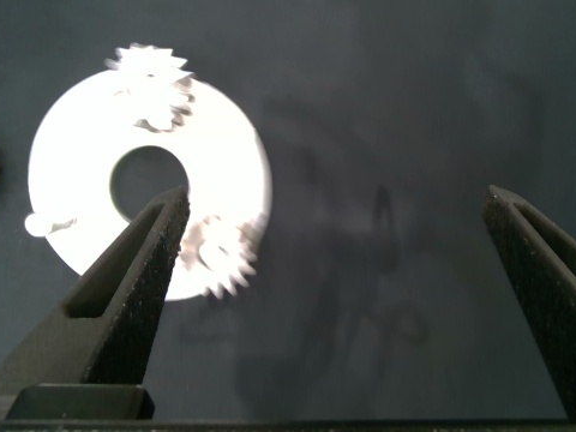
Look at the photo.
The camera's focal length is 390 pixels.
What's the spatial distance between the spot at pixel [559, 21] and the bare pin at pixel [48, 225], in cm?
32.0 centimeters
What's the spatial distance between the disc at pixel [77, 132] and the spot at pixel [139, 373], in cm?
18.4 centimeters
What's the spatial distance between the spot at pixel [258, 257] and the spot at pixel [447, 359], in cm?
14.5 centimeters
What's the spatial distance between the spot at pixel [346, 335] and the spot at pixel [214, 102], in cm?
16.8 centimeters
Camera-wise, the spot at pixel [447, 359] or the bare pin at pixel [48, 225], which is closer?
the bare pin at pixel [48, 225]
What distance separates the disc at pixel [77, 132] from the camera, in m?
0.229 meters
